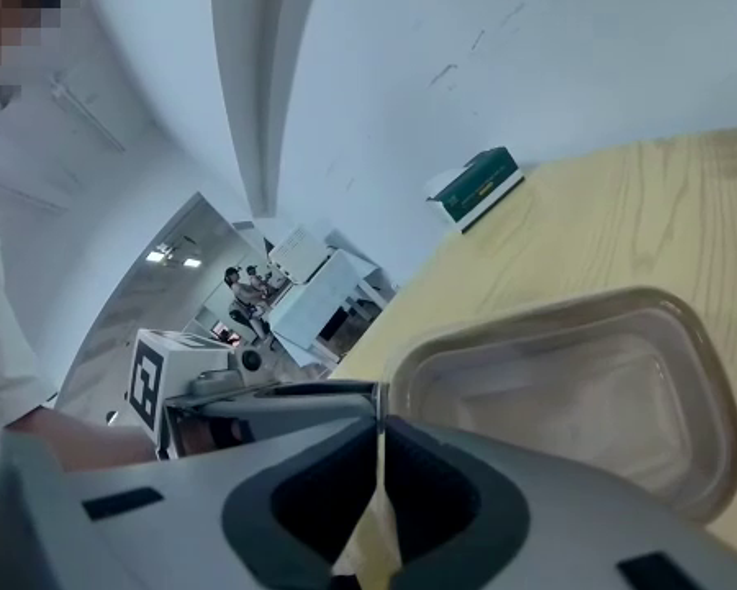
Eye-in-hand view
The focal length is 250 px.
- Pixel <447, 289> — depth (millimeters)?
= 340
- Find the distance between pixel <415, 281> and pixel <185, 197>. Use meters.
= 2.721
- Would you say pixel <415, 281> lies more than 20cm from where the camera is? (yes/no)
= yes
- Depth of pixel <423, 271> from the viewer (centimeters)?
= 43.5
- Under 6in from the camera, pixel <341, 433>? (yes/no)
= yes
